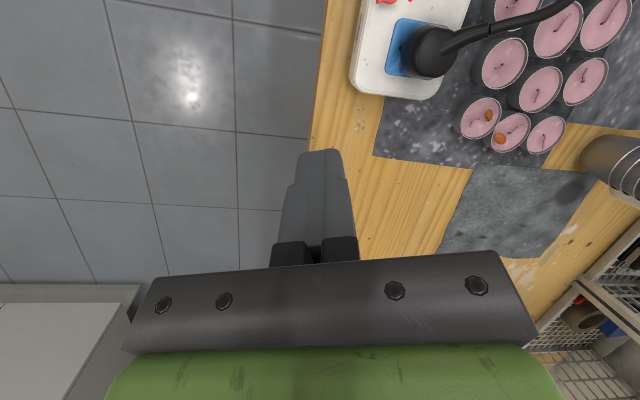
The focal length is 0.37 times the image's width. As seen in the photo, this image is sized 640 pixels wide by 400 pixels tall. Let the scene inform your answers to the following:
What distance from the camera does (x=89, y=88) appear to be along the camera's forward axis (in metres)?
0.845

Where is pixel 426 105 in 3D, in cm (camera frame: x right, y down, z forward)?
(10.0, -8.9, 24.1)

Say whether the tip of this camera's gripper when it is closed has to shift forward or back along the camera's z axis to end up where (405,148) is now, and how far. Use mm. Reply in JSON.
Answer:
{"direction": "forward", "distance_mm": 131}

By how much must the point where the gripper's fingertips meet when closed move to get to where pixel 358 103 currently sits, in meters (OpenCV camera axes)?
(0.032, -0.078, 0.103)

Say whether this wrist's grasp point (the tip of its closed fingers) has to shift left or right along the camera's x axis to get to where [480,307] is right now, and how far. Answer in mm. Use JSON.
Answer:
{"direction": "right", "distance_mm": 31}

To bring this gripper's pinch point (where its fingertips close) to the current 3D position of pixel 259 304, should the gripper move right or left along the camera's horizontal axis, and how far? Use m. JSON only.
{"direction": "left", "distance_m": 0.018}

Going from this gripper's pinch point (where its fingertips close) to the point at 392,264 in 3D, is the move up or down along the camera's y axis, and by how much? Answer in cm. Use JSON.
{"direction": "down", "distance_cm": 2.7}

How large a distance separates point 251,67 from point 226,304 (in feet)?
3.124

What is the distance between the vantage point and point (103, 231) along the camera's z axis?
114.5 cm

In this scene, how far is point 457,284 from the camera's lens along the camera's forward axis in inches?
2.29

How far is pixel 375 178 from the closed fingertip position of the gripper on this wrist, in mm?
159

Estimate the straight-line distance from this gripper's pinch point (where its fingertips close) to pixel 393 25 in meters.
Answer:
0.132

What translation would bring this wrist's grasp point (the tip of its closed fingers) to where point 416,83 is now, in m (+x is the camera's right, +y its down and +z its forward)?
(0.073, -0.081, 0.071)

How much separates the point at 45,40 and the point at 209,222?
2.560 ft

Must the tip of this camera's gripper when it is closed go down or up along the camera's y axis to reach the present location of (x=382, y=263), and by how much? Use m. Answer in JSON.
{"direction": "down", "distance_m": 0.027}

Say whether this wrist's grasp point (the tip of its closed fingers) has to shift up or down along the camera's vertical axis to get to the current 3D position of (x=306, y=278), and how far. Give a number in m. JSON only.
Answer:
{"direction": "down", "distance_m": 0.031}

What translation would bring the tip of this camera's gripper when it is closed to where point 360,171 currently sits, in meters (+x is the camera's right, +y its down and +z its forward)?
(0.040, -0.020, 0.141)

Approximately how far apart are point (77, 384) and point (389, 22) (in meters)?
1.444

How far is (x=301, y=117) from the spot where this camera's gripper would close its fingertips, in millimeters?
897

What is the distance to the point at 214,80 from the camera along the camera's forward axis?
0.873 m
